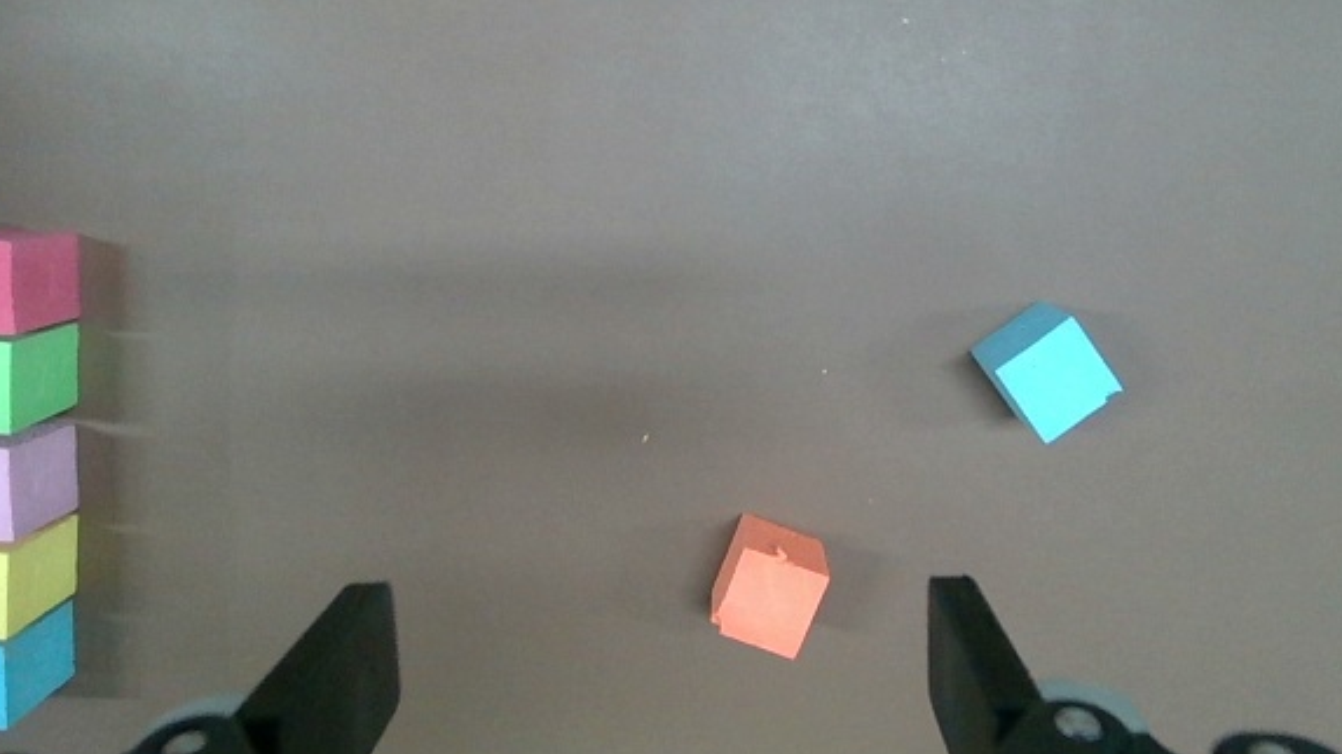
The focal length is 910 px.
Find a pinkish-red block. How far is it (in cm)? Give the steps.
Position in the image: (24, 270)
Edge pixels: (24, 232), (24, 331)
Size in the image = 331 - 232 = 99 px
Actual size ≈ 6.2 cm
Distance = focal length * actual size / size in the image = 910 * 6.2 / 99 = 57.0 cm
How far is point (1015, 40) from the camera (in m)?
0.591
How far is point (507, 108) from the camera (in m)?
0.600
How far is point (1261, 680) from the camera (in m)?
0.645
